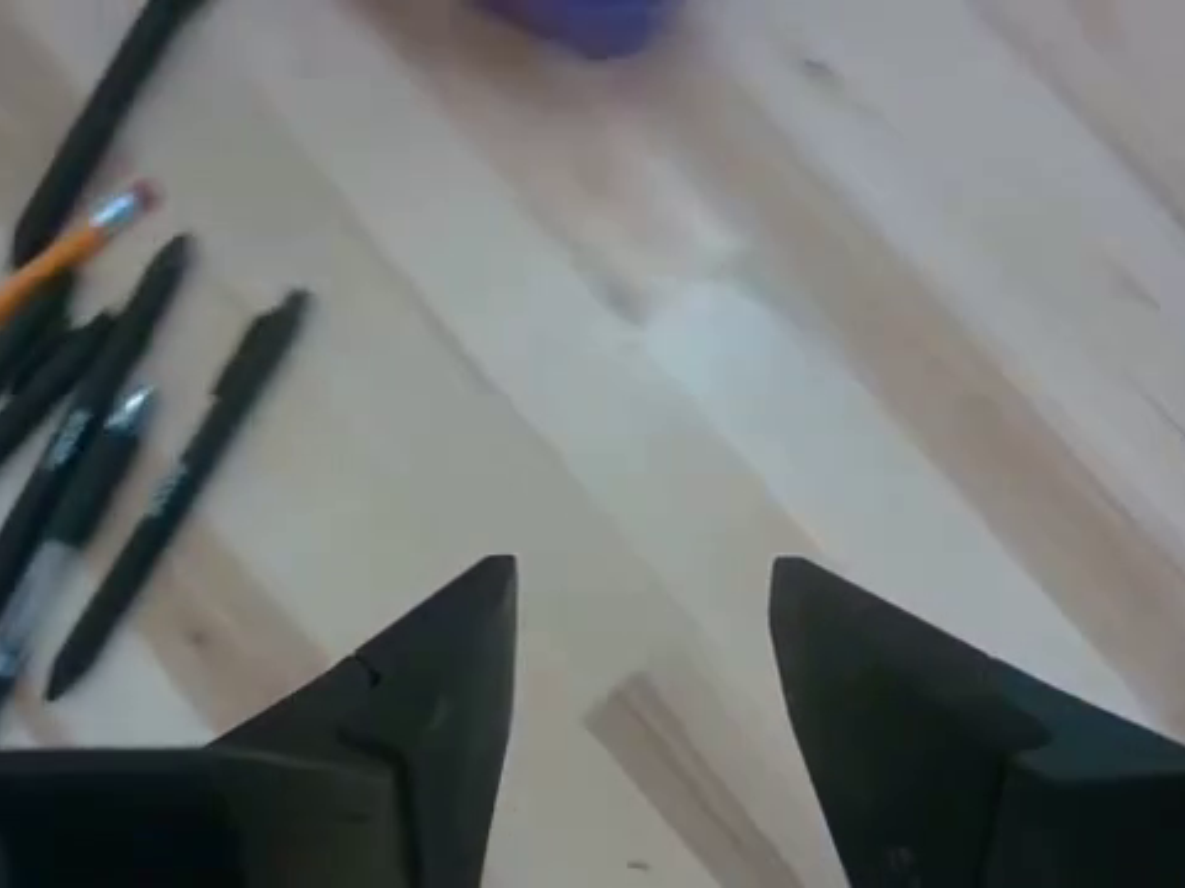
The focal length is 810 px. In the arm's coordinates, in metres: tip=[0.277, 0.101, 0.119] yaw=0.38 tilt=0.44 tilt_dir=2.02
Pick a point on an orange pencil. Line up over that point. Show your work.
Orange pencil: at (82, 242)
Spot straight below the gripper: (619, 544)
Error right in the image ≈ -0.172 m
Error up in the image ≈ 0.095 m
Image right, in the arm's axes = (cos(yaw), sin(yaw)) = (cos(0.38), sin(0.38)) = (0.929, 0.371)
Image up, in the arm's axes = (-sin(yaw), cos(yaw)) = (-0.371, 0.929)
Move = error right * image right + error up * image up = -0.172 * (0.929, 0.371) + 0.095 * (-0.371, 0.929) = (-0.195, 0.024) m
Target = tip + move = (0.277, 0.101) + (-0.195, 0.024) = (0.082, 0.125) m
Length of the move = sqrt((-0.195)^2 + 0.024^2) = 0.196 m
Lined up before moving (within 0.02 m)? 0.196 >= 0.02, so no
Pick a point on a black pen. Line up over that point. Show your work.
Black pen: at (267, 336)
Spot straight below the gripper: (619, 544)
Error right in the image ≈ -0.110 m
Error up in the image ≈ 0.064 m
Image right, in the arm's axes = (cos(yaw), sin(yaw)) = (cos(0.38), sin(0.38)) = (0.929, 0.371)
Image up, in the arm's axes = (-sin(yaw), cos(yaw)) = (-0.371, 0.929)
Move = error right * image right + error up * image up = -0.110 * (0.929, 0.371) + 0.064 * (-0.371, 0.929) = (-0.126, 0.019) m
Target = tip + move = (0.277, 0.101) + (-0.126, 0.019) = (0.151, 0.120) m
Length of the move = sqrt((-0.126)^2 + 0.019^2) = 0.127 m
Lined up before moving (within 0.02 m)? 0.127 >= 0.02, so no
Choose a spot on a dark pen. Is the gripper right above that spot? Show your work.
Dark pen: at (16, 541)
Spot straight below the gripper: (619, 544)
Error right in the image ≈ -0.184 m
Error up in the image ≈ -0.001 m
Image right, in the arm's axes = (cos(yaw), sin(yaw)) = (cos(0.38), sin(0.38)) = (0.929, 0.371)
Image up, in the arm's axes = (-sin(yaw), cos(yaw)) = (-0.371, 0.929)
Move = error right * image right + error up * image up = -0.184 * (0.929, 0.371) + (-0.001) * (-0.371, 0.929) = (-0.171, -0.069) m
Target = tip + move = (0.277, 0.101) + (-0.171, -0.069) = (0.106, 0.032) m
Length of the move = sqrt((-0.171)^2 + (-0.069)^2) = 0.184 m
Lined up (within 0.02 m)? 0.184 >= 0.02, so no
